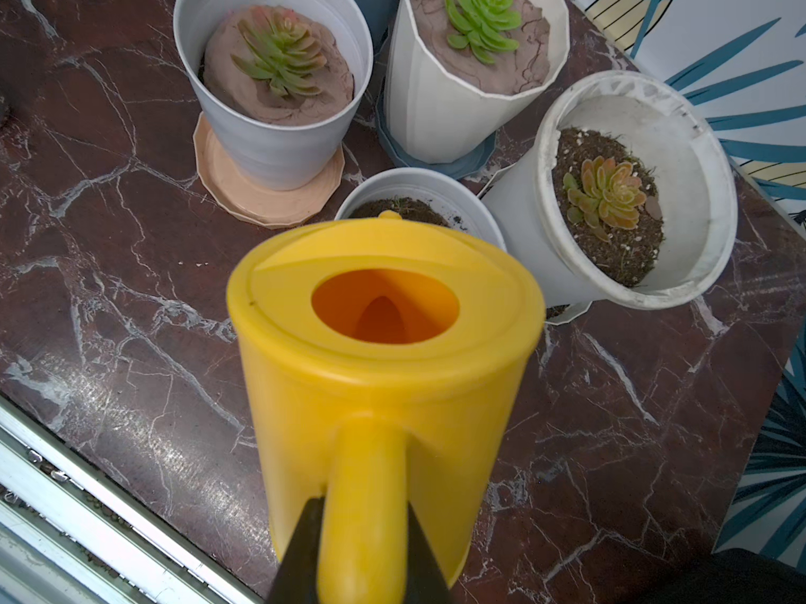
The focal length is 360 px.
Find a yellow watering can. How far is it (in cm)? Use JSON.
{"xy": [387, 427], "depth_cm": 7.7}
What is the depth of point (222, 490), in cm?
30.8
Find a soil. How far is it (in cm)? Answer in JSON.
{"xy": [624, 257], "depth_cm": 29.8}
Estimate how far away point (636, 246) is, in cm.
30.0
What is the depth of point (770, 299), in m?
0.461
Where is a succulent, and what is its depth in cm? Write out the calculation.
Location: (281, 43)
Edge pixels: (247, 45), (326, 61)
Apparent span = √((326 − 247)² + (61 − 45)²) = 81 px
Actual span ≈ 5.4 cm
Distance from the camera = focal length × actual span / apparent span = 360 × 5.4 / 81 = 24.0 cm
